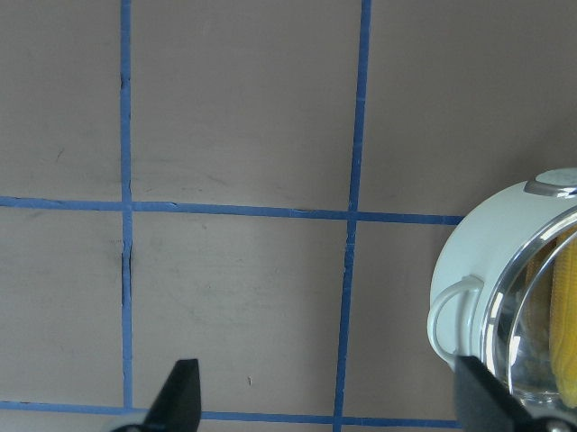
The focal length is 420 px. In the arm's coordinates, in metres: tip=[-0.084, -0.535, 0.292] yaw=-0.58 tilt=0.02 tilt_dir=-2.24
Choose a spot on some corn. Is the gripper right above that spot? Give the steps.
Corn: pixel (563, 296)
Where the gripper would land: (303, 236)
Error right in the image ≈ 0.242 m
Error up in the image ≈ -0.047 m
Image right, in the arm's axes = (cos(yaw), sin(yaw)) = (cos(-0.58), sin(-0.58)) = (0.836, -0.548)
Image up, in the arm's axes = (-sin(yaw), cos(yaw)) = (0.548, 0.836)
Move = error right · image right + error up · image up = 0.242 · (0.836, -0.548) + (-0.047) · (0.548, 0.836) = (0.177, -0.172) m
Goal = tip + move = (-0.084, -0.535) + (0.177, -0.172) = (0.093, -0.707) m
Length of the move = √(0.177² + (-0.172)²) = 0.247 m
Lined up (within 0.02 m)? 0.247 ≥ 0.02, so no
